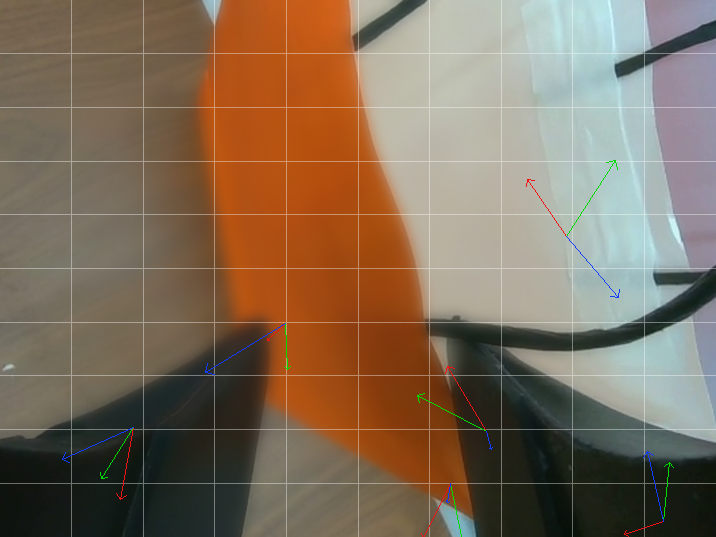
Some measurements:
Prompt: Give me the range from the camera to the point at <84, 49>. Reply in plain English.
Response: Somewhere near 35.1 cm.

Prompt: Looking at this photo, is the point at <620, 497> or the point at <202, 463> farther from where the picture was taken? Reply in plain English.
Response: The point at <202, 463>, I'd say.

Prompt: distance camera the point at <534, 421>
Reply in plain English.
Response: That's 7.9 cm.

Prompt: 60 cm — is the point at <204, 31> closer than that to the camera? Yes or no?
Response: yes

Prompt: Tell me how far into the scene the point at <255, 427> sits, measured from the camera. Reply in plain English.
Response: Roughly 13.0 cm.

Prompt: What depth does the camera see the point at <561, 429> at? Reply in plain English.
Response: The depth is 7.3 cm.

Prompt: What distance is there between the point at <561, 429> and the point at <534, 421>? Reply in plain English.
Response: About 0.7 cm, straight-line.

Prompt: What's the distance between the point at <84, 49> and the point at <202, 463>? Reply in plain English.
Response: 35.4 cm

